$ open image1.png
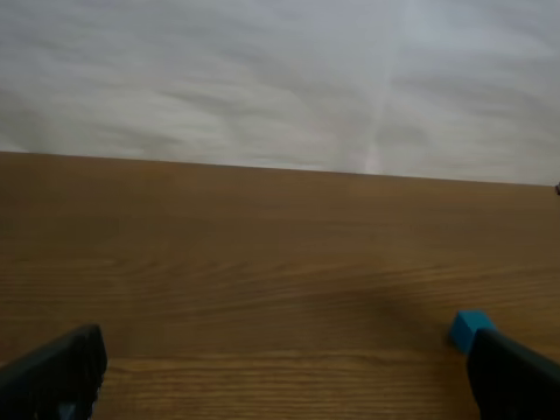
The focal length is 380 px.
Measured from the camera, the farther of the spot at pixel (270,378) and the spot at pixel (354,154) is the spot at pixel (354,154).
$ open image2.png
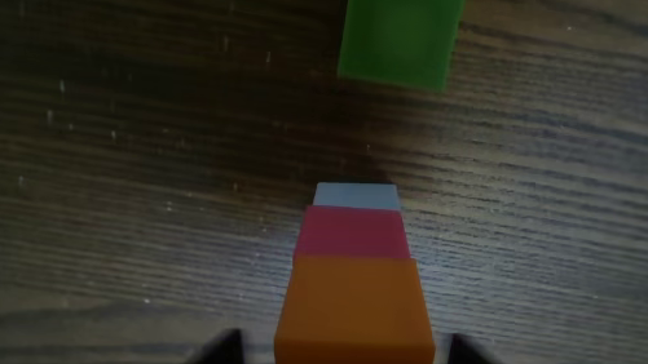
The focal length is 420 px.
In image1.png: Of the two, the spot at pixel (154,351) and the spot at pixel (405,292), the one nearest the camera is the spot at pixel (154,351).
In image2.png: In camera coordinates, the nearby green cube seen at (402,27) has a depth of 10 cm.
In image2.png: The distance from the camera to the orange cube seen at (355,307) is 8 cm.
